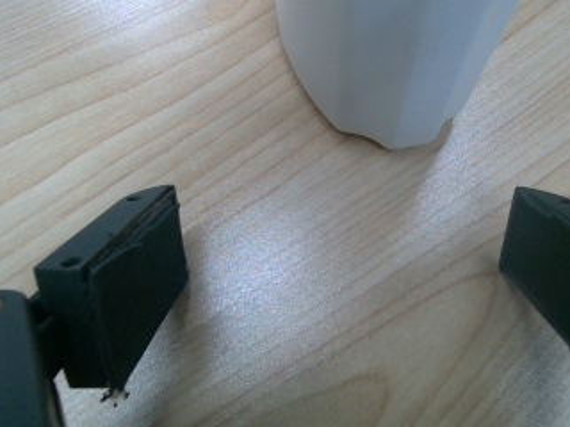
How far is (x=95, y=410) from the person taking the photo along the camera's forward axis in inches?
3.54

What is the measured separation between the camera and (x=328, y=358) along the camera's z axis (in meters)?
0.092

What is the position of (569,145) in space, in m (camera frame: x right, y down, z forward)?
(0.089, -0.021, 0.112)

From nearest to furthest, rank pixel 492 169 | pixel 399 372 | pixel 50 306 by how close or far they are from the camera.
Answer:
pixel 50 306 < pixel 399 372 < pixel 492 169

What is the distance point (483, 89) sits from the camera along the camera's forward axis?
0.122 metres

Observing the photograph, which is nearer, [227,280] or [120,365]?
[120,365]

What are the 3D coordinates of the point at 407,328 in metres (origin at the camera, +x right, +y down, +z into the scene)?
(0.030, 0.028, 0.093)

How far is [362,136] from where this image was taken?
116 millimetres

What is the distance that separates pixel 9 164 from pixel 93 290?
0.078 metres

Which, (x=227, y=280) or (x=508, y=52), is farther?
(x=508, y=52)

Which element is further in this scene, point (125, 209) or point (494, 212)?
point (494, 212)

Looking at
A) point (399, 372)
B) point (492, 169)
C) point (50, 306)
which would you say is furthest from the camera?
point (492, 169)

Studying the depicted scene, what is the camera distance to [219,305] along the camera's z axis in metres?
0.098

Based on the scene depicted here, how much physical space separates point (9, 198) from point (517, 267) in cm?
13.5

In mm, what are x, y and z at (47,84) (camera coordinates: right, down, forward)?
(-76, -42, 130)

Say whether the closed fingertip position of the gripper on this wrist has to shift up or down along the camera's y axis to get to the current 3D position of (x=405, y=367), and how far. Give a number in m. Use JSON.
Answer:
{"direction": "down", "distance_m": 0.030}

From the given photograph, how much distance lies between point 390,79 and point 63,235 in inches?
3.73

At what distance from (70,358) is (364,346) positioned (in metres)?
0.061

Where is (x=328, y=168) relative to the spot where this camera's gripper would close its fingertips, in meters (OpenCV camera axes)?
(-0.007, -0.020, 0.002)

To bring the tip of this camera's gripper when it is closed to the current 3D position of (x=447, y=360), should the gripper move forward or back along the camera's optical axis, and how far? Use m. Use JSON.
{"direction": "back", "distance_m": 0.022}

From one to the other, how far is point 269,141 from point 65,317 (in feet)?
0.237

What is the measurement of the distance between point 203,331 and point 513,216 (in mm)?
79

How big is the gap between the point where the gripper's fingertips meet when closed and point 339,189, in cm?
1.4

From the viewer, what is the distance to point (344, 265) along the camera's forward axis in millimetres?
101

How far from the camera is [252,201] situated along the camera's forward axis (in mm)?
109

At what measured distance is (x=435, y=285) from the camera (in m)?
0.097

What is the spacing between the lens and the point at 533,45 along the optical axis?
5.10 inches
